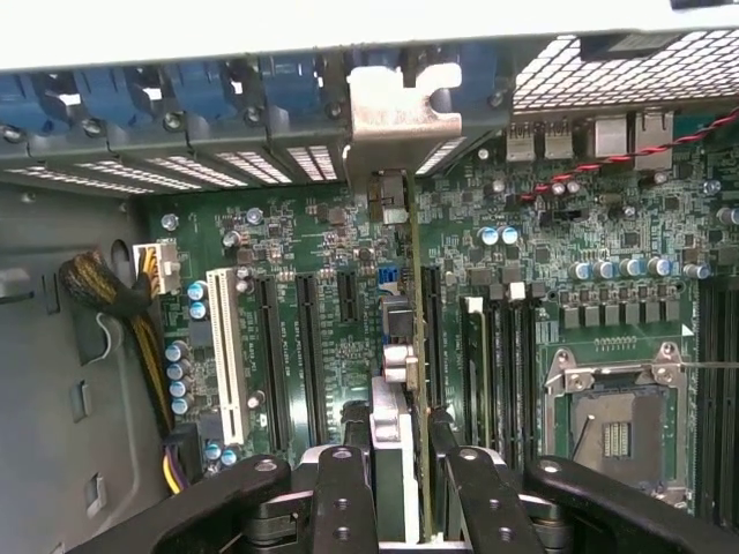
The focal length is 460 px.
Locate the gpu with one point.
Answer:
(398, 115)

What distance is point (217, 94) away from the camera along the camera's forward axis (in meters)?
0.101

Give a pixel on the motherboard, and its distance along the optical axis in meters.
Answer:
(336,231), 0.223 meters

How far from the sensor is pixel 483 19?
0.073 meters

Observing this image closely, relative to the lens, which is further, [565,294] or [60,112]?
[565,294]

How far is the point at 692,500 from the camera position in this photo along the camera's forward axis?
0.242 meters

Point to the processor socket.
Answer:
[612,417]

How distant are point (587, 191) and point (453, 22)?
0.587 ft

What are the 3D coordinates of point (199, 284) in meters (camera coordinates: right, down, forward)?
(-0.081, 0.001, 0.217)

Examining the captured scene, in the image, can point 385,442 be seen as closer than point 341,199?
Yes

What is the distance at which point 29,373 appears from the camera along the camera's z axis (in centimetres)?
14.6

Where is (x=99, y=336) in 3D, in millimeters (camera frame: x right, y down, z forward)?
(-107, 21, 180)

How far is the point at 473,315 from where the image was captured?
0.209 meters

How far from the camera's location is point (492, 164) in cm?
22.0

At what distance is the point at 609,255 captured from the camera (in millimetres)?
228

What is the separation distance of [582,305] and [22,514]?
0.793 ft

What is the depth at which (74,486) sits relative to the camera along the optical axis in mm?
164

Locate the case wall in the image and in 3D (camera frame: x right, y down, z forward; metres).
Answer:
(174, 97), at (-0.047, -0.045, 0.109)

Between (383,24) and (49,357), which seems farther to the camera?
(49,357)

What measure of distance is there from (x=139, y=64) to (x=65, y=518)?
0.528 feet

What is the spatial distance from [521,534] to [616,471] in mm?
204
